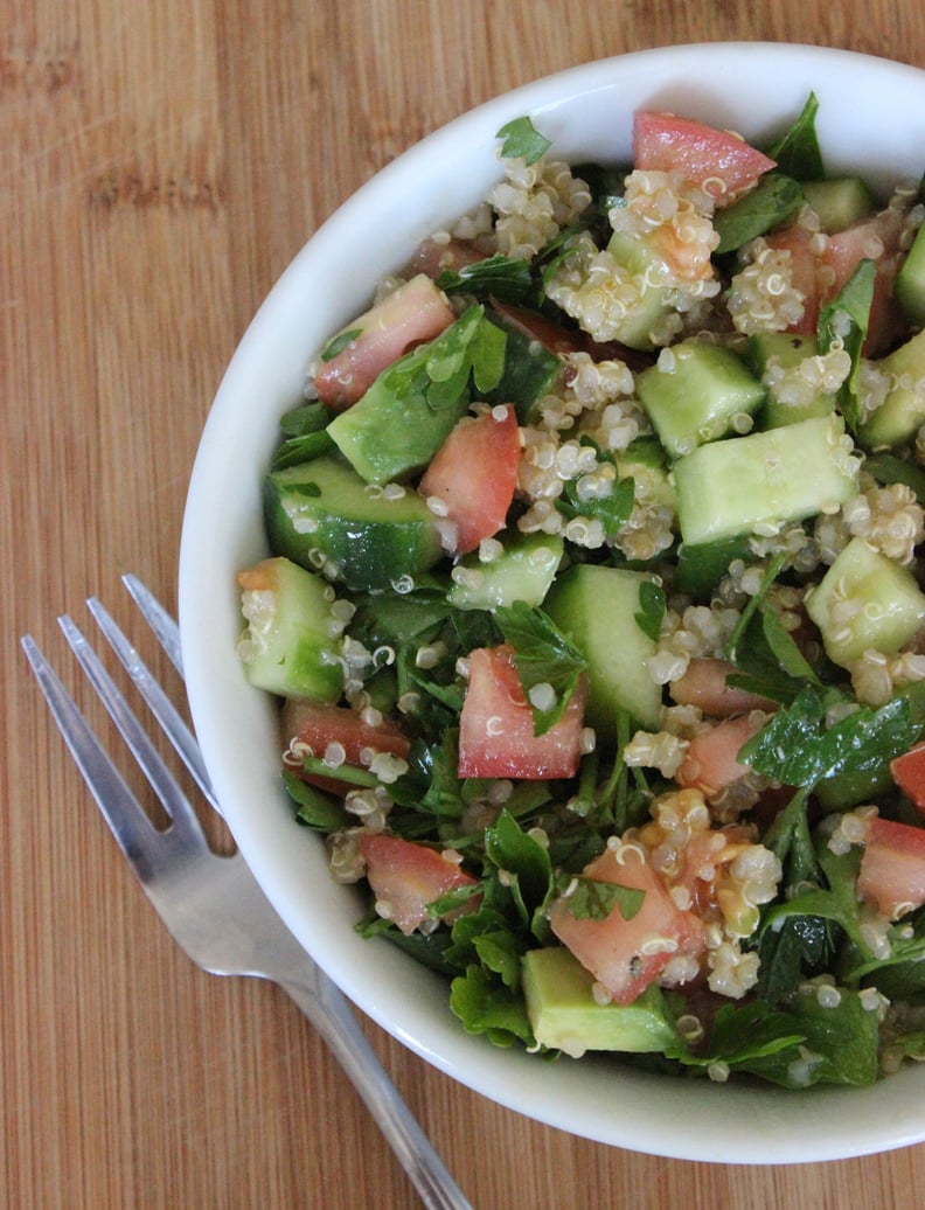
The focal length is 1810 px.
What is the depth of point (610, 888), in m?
0.248
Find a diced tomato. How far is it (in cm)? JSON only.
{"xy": [632, 937], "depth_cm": 24.6}
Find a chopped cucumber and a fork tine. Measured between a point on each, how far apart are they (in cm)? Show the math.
Chopped cucumber: at (764, 479), depth ≈ 25.5 cm
Fork tine: at (133, 734), depth ≈ 31.1 cm
Gap across the image ≈ 10.6 cm
Depth gap = 31.1 - 25.5 = 5.6 cm
Distance = sqrt(gap across the image^2 + depth gap^2) = sqrt(10.6^2 + 5.6^2) = 12.0 cm
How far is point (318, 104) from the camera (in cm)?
31.7
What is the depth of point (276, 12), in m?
0.320
